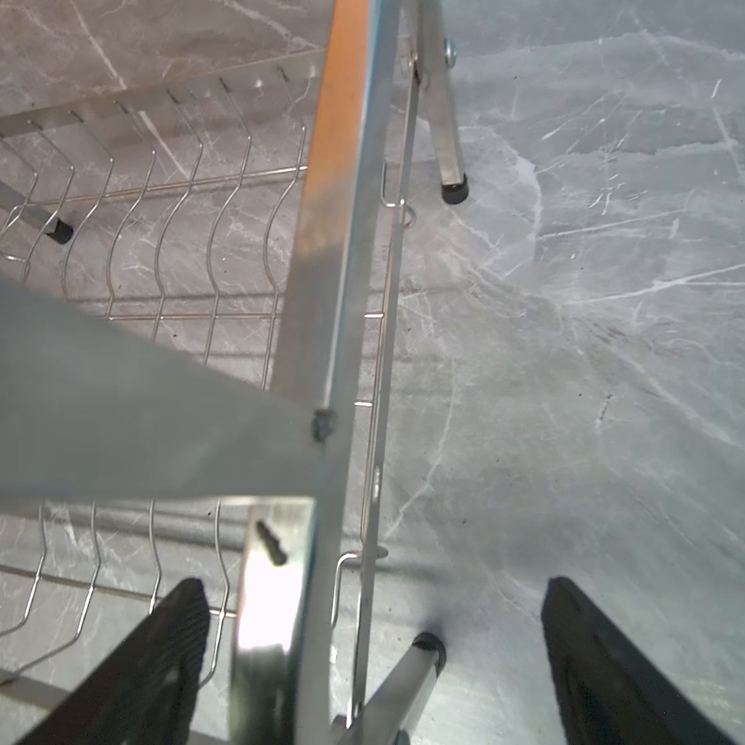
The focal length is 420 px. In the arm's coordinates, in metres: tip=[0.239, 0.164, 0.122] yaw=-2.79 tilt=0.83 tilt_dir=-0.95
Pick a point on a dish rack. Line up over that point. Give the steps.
Dish rack: pixel (95, 252)
Where the gripper would land: (449, 558)
Error right in the image ≈ -0.262 m
Error up in the image ≈ 0.193 m
Image right, in the arm's axes = (cos(yaw), sin(yaw)) = (cos(-2.79), sin(-2.79)) = (-0.939, -0.344)
Image up, in the arm's axes = (-sin(yaw), cos(yaw)) = (0.344, -0.939)
Move = error right · image right + error up · image up = -0.262 · (-0.939, -0.344) + 0.193 · (0.344, -0.939) = (0.312, -0.091) m
New position = tip + move = (0.239, 0.164) + (0.312, -0.091) = (0.551, 0.073) m
Distance to move = √(0.312² + (-0.091)²) = 0.325 m
Lined up to begin with (within 0.02 m)? 0.325 ≥ 0.02, so no
